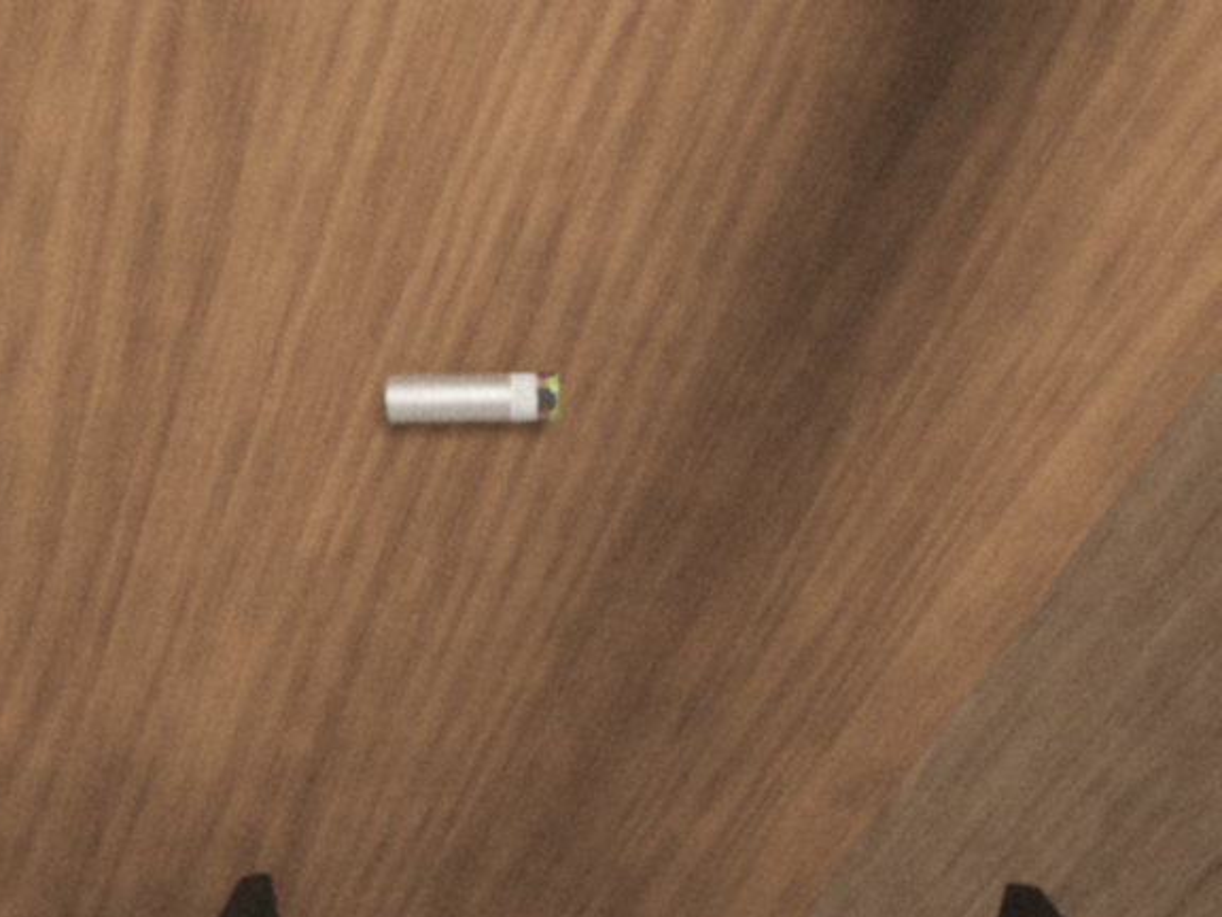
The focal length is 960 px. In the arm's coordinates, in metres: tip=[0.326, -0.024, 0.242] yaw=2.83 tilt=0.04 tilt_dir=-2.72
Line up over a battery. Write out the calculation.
Battery: at (472, 398)
Going straight down, the gripper lands at: (562, 339)
Offset right in the picture ~ -0.034 m
Offset up in the picture ~ -0.017 m
Picture right, in the arm's axes = (cos(yaw), sin(yaw)) = (cos(2.83), sin(2.83)) = (-0.952, 0.307)
Picture up, in the arm's axes = (-sin(yaw), cos(yaw)) = (-0.307, -0.952)
Move = offset right * picture right + offset up * picture up = -0.034 * (-0.952, 0.307) + (-0.017) * (-0.307, -0.952) = (0.038, 0.006) m
Goal = tip + move = (0.326, -0.024) + (0.038, 0.006) = (0.364, -0.018) m
Length of the move = sqrt(0.038**2 + 0.006**2) = 0.038 m
Lined up before the move (within 0.02 m)? 0.038 >= 0.02, so no
